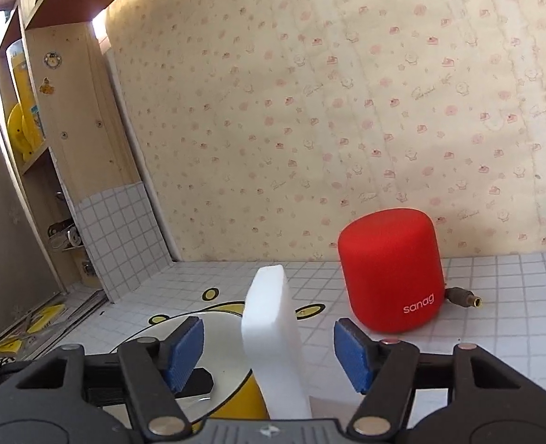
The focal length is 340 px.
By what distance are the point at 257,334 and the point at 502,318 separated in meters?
0.215

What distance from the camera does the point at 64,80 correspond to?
0.436 m

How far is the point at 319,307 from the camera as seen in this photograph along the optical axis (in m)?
0.327

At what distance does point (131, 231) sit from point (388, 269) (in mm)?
419

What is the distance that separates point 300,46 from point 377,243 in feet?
0.709

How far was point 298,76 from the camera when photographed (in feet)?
1.116

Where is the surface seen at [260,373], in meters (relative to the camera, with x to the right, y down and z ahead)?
(-0.004, 0.051, 0.111)

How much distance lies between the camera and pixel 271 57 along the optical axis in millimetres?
342

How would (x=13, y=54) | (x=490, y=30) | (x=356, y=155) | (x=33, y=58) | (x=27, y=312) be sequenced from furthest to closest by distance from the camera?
(x=27, y=312) → (x=13, y=54) → (x=33, y=58) → (x=356, y=155) → (x=490, y=30)

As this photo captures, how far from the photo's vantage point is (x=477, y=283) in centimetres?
27.3

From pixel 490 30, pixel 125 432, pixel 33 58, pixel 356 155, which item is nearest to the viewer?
pixel 125 432

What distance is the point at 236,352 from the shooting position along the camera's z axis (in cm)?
21.8

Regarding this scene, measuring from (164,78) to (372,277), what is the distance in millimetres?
373

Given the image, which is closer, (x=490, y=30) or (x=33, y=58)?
(x=490, y=30)

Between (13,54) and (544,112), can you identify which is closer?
(544,112)

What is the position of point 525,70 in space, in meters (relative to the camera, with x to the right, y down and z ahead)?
(0.214, -0.133, 0.220)

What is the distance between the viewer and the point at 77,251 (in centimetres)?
56.5

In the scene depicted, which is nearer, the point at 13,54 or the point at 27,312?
the point at 13,54

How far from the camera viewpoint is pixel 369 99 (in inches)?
12.38

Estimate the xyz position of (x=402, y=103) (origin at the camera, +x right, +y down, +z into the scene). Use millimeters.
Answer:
(119, -111, 297)

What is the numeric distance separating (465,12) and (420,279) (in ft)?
0.759

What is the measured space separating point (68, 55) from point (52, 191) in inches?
10.92

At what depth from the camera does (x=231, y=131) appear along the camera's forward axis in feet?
1.361
